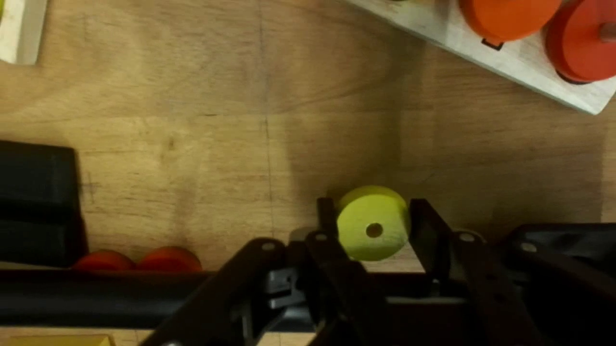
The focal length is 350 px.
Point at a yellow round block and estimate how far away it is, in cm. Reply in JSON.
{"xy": [390, 221], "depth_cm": 15.8}
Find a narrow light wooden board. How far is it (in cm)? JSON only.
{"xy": [529, 65], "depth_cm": 15.3}
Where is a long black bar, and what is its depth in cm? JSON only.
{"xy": [121, 298], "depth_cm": 17.5}
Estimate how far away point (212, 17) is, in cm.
16.2
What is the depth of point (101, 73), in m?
0.171
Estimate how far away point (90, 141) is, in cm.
18.2
